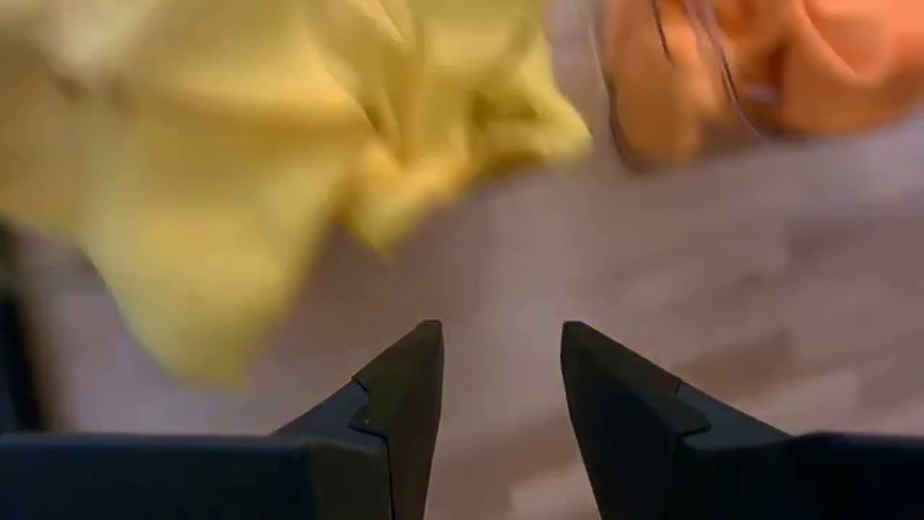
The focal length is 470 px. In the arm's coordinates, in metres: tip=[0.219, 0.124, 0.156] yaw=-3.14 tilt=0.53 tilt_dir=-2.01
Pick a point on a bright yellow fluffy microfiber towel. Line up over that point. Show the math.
Bright yellow fluffy microfiber towel: pixel (225, 124)
Where the gripper would land: (412, 334)
Offset right in the image ≈ -0.078 m
Offset up in the image ≈ 0.071 m
Image right, in the arm's axes = (cos(yaw), sin(yaw)) = (cos(-3.14), sin(-3.14)) = (-1.000, -0.002)
Image up, in the arm's axes = (-sin(yaw), cos(yaw)) = (0.002, -1.000)
Move = offset right × image right + offset up × image up = -0.078 × (-1.000, -0.002) + 0.071 × (0.002, -1.000) = (0.078, -0.071) m
Target = tip + move = (0.219, 0.124) + (0.078, -0.071) = (0.297, 0.053) m
Length of the move = √(0.078² + (-0.071)²) = 0.105 m
Lined up before the move (within 0.02 m)? 0.105 ≥ 0.02, so no
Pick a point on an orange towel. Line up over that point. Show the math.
Orange towel: pixel (829, 52)
Where the gripper would land: (412, 334)
Offset right in the image ≈ 0.203 m
Offset up in the image ≈ 0.147 m
Image right, in the arm's axes = (cos(yaw), sin(yaw)) = (cos(-3.14), sin(-3.14)) = (-1.000, -0.002)
Image up, in the arm's axes = (-sin(yaw), cos(yaw)) = (0.002, -1.000)
Move = offset right × image right + offset up × image up = 0.203 × (-1.000, -0.002) + 0.147 × (0.002, -1.000) = (-0.203, -0.147) m
Target = tip + move = (0.219, 0.124) + (-0.203, -0.147) = (0.016, -0.023) m
Length of the move = √((-0.203)² + (-0.147)²) = 0.251 m
Lined up before the move (within 0.02 m)? 0.251 ≥ 0.02, so no
